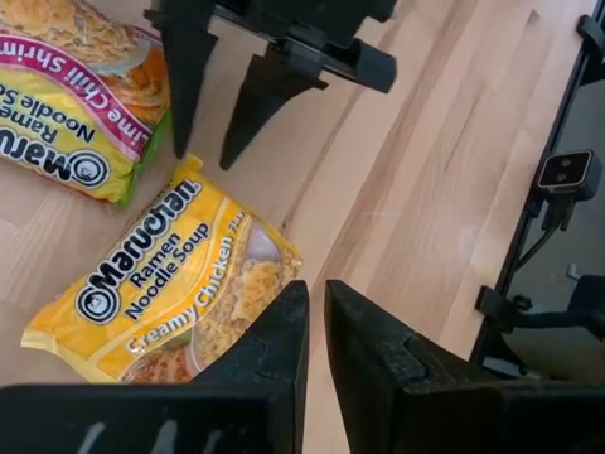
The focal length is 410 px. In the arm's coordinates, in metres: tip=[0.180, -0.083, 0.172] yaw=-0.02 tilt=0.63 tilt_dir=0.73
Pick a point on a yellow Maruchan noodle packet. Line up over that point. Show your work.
Yellow Maruchan noodle packet: at (153, 315)
Where the gripper would land: (182, 278)
Offset right in the picture ≈ -0.017 m
Offset up in the picture ≈ -0.021 m
Picture right, in the arm's axes = (cos(yaw), sin(yaw)) = (cos(-0.02), sin(-0.02)) = (1.000, -0.020)
Picture up, in the arm's axes = (-sin(yaw), cos(yaw)) = (0.020, 1.000)
Move = offset right × picture right + offset up × picture up = -0.017 × (1.000, -0.020) + (-0.021) × (0.020, 1.000) = (-0.017, -0.021) m
Target = tip + move = (0.180, -0.083) + (-0.017, -0.021) = (0.163, -0.104) m
Distance to move = √((-0.017)² + (-0.021)²) = 0.027 m
Lined up to begin with (within 0.02 m)? 0.027 ≥ 0.02, so no
